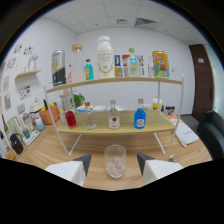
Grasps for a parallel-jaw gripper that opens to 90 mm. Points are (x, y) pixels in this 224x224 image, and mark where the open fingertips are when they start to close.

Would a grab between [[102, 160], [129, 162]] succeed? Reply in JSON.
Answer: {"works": true}

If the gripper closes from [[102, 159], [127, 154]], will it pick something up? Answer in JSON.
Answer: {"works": true}

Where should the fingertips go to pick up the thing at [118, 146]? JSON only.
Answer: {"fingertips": [[102, 158], [128, 156]]}

